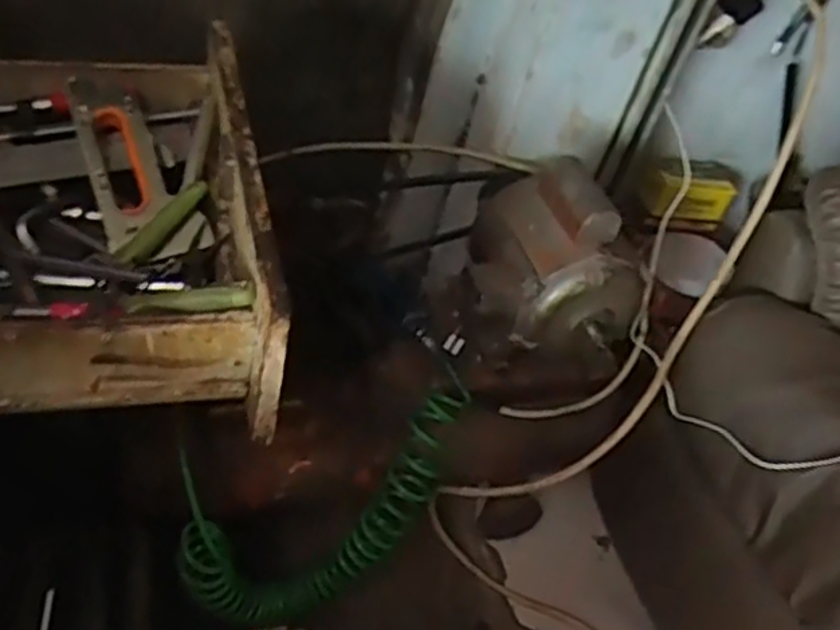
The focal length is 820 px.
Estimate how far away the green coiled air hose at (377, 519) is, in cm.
100.6
